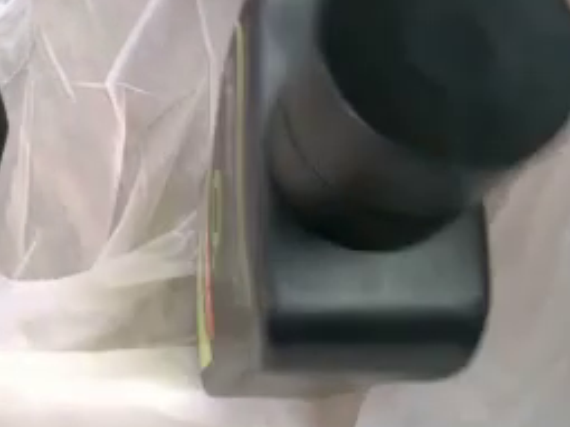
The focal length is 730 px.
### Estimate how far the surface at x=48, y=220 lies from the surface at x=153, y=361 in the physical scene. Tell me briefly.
Around 51 millimetres, point to point.

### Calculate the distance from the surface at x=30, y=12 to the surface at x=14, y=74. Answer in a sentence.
They're about 20 millimetres apart.

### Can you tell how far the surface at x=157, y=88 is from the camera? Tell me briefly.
222 millimetres from the camera.

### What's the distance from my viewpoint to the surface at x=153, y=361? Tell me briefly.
Somewhere near 203 millimetres.

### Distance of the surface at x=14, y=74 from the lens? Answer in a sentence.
Its depth is about 214 millimetres.

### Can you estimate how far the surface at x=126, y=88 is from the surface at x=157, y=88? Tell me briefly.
Around 10 millimetres, point to point.

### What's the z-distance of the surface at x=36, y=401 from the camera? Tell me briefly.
Roughly 196 millimetres from the viewpoint.

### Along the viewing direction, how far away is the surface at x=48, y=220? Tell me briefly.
210 millimetres or so.

